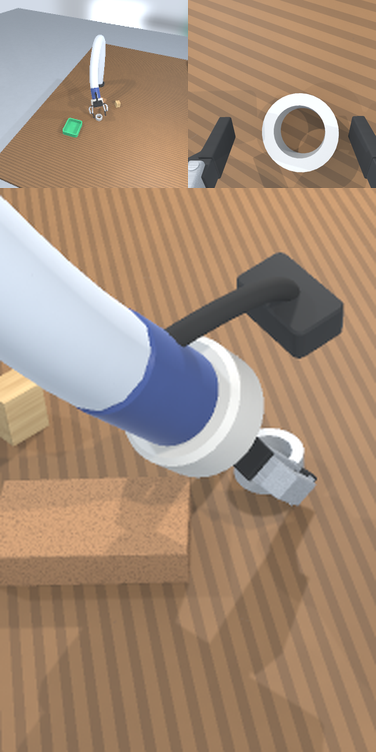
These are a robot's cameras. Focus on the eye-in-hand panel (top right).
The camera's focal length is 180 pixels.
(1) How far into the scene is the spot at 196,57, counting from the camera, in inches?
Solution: 6.2in
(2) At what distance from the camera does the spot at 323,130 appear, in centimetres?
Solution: 12.2cm
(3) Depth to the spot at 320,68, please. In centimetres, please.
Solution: 13.0cm
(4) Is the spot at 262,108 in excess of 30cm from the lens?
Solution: Nope
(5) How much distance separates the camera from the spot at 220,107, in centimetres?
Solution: 14.4cm
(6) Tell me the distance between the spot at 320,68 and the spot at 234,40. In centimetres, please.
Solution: 7.8cm
